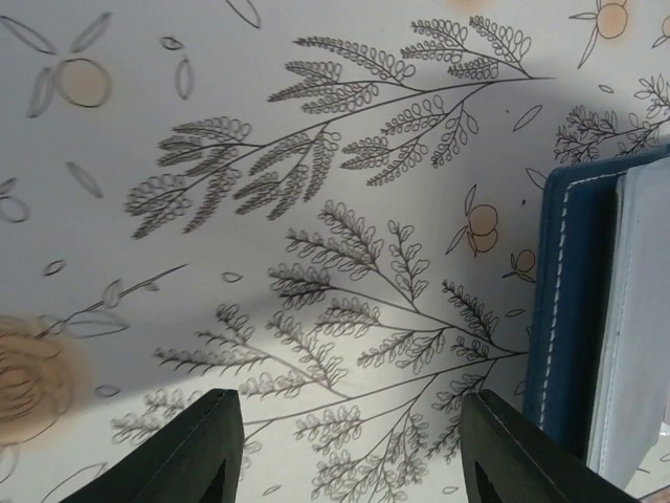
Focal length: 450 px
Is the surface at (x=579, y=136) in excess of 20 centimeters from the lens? no
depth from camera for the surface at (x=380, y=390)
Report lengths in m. approximately 0.125 meters
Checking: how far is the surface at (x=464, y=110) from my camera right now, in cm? approximately 11.4 centimeters
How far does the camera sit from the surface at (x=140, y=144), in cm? approximately 9.4 centimeters
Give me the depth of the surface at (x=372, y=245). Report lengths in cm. approximately 11.5 centimeters
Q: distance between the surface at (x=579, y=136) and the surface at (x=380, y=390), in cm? approximately 9.1 centimeters
